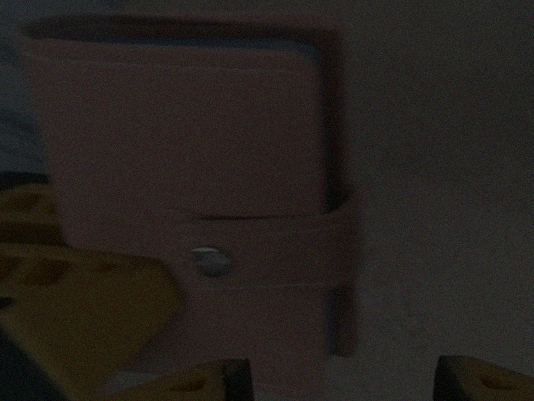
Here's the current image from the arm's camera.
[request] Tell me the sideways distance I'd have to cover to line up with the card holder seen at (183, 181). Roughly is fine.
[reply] Left: 4cm.
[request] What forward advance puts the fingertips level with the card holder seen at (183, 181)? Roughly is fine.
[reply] Roughly 4cm.
